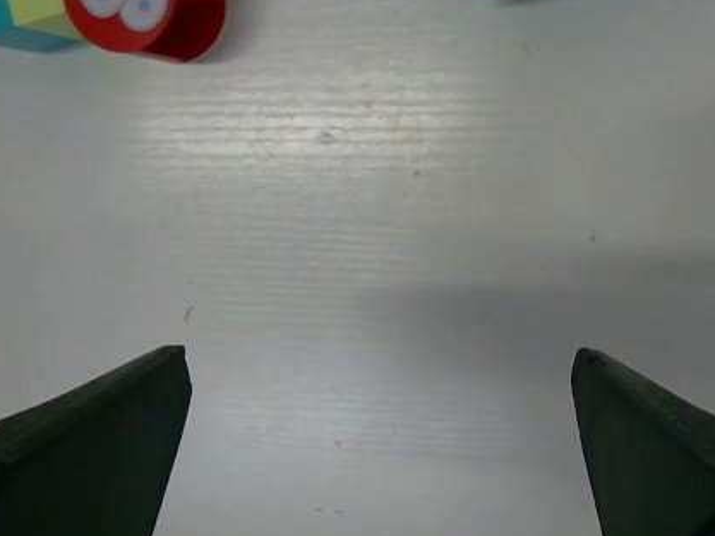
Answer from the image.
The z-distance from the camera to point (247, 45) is 228 millimeters.
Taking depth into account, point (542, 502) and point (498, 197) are 107 millimeters apart.
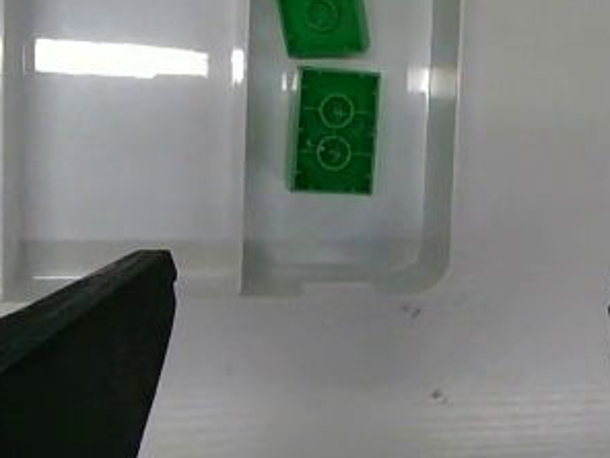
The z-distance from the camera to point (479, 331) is 355 millimeters.
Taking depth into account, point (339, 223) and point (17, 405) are 242 millimeters apart.
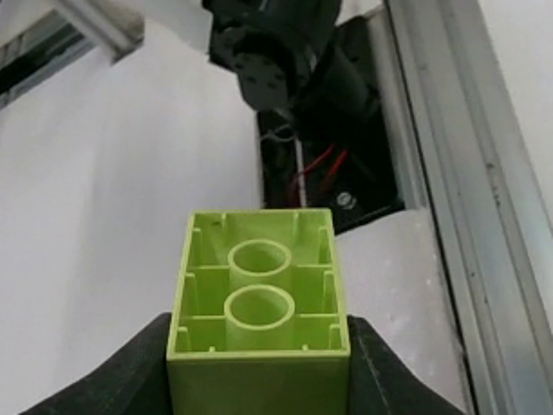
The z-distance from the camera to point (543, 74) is 460 millimeters.
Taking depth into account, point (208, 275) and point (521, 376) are 288 millimeters apart.
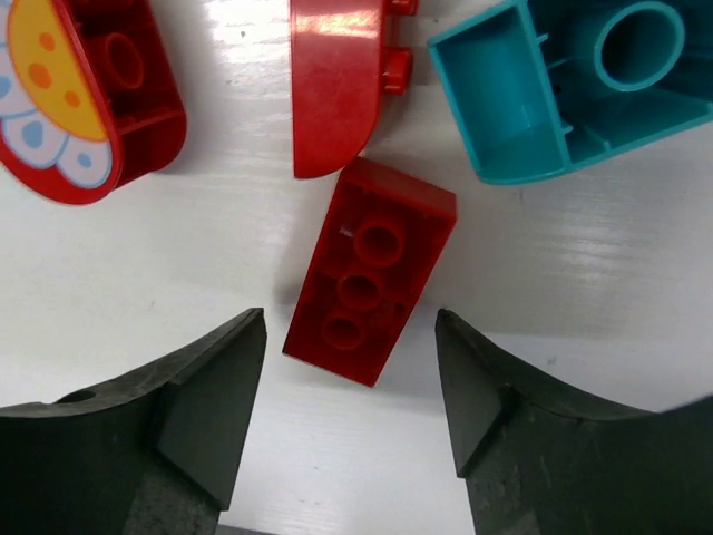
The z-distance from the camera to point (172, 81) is 124 millimeters.
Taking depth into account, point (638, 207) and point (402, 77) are 78 millimeters apart.
